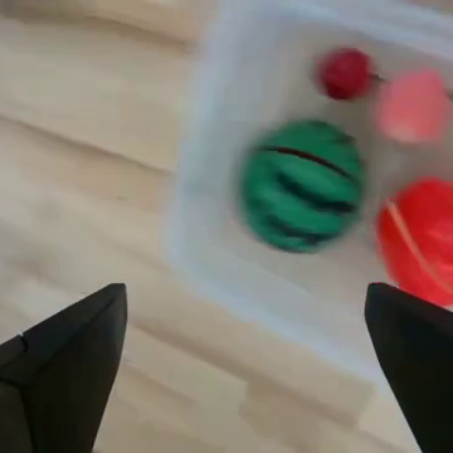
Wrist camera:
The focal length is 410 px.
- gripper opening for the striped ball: 0.052 meters
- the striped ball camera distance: 0.166 meters
